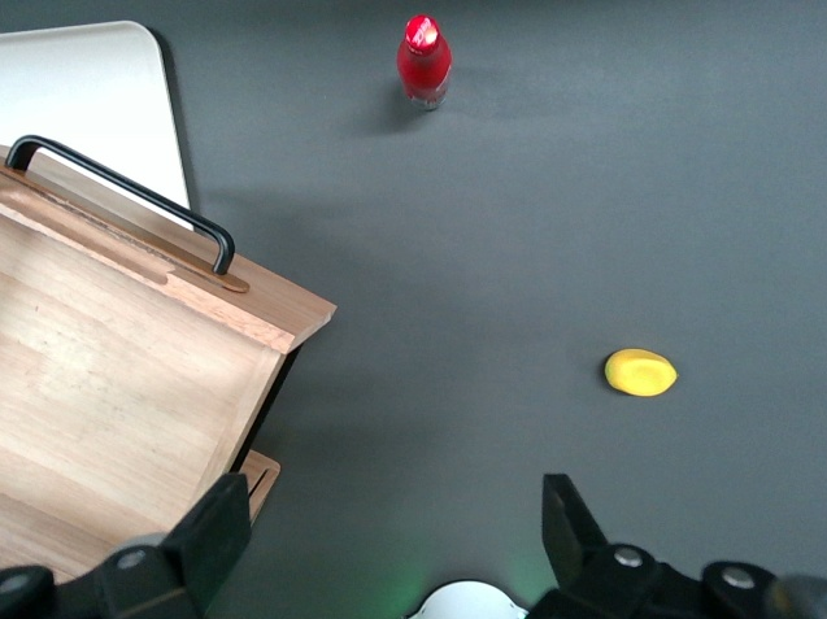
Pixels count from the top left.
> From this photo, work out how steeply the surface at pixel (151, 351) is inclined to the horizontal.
2 degrees
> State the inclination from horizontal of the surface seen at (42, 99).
0 degrees
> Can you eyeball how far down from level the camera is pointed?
79 degrees
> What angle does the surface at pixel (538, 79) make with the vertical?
90 degrees
